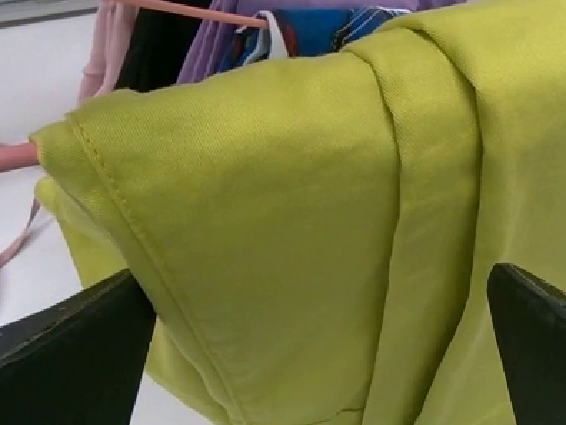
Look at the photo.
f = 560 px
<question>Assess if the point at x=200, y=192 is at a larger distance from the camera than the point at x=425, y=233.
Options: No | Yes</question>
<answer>No</answer>
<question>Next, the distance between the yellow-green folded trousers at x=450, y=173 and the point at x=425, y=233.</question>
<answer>1.8 centimeters.</answer>
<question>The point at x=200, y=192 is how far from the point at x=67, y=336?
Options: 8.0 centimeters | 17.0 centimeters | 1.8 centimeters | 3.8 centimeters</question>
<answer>3.8 centimeters</answer>
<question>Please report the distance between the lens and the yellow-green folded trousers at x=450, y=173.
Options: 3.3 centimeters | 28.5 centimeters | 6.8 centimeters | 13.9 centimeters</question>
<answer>13.9 centimeters</answer>
